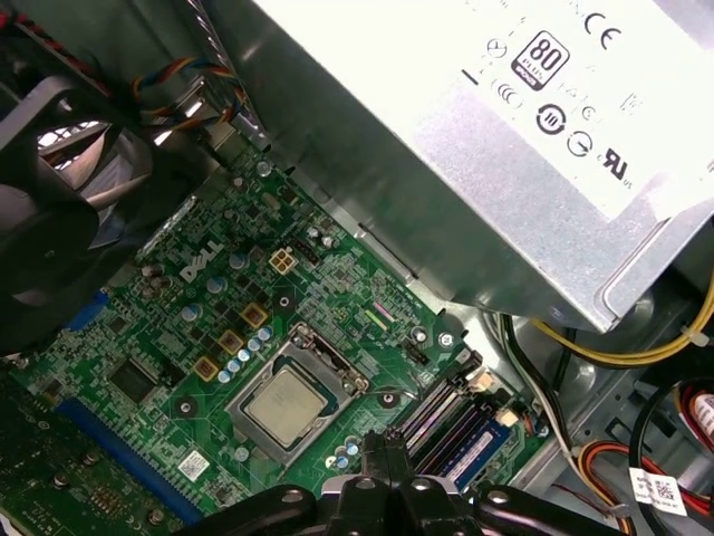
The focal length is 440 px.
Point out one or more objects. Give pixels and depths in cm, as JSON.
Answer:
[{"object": "power supply", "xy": [502, 134], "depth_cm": 9.6}, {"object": "black fan", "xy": [45, 222], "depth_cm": 12.3}]

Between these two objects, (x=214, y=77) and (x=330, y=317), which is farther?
(x=330, y=317)

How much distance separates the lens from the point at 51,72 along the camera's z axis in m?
0.099

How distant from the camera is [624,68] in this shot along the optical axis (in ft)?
0.320

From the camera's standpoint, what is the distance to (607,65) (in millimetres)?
97

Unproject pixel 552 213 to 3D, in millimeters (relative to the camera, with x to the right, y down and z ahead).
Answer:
(43, -13, 96)

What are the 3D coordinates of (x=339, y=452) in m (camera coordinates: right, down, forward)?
(-0.009, 0.095, 0.234)

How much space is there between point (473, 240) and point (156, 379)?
0.622 ft

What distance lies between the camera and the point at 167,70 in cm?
15.0

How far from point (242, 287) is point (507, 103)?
171 mm

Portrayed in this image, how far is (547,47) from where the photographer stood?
0.097m

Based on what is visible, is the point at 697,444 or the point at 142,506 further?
the point at 697,444

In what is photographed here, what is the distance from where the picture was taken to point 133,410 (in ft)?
0.752

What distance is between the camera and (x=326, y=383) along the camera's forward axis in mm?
229

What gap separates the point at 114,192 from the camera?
16.4 centimetres

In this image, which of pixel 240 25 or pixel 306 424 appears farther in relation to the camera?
pixel 306 424

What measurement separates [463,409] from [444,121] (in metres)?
0.177

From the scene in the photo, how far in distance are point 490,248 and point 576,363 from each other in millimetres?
184
